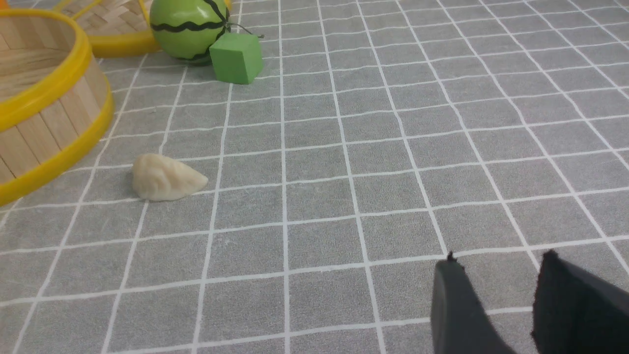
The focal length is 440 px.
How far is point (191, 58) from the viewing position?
44.1cm

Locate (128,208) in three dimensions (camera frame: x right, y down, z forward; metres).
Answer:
(-0.138, 0.016, 0.316)

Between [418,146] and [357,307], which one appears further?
[418,146]

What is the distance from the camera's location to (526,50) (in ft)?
1.44

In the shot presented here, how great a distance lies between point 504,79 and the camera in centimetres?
40.5

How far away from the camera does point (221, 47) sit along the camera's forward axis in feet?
1.34

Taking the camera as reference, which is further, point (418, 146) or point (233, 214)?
point (418, 146)

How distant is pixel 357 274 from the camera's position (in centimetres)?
26.4

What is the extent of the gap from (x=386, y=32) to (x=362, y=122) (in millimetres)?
165

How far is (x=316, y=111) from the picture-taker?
389 mm

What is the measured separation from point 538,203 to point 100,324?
277 millimetres

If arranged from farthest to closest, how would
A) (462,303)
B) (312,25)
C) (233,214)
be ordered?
1. (312,25)
2. (233,214)
3. (462,303)

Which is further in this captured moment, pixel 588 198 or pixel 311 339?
pixel 588 198

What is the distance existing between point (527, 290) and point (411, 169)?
0.12 metres

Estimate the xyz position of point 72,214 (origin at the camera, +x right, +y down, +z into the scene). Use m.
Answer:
(-0.176, 0.020, 0.314)

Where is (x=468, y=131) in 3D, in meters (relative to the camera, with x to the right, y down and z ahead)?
(0.114, -0.043, 0.354)

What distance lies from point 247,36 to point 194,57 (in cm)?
5.9

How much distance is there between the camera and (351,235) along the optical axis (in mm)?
285

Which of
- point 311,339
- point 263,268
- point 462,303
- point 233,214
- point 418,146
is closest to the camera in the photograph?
point 462,303

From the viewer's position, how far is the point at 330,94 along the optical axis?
0.41m

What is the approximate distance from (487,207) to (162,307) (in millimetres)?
210

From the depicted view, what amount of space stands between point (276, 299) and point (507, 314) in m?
0.13

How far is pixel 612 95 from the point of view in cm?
37.5
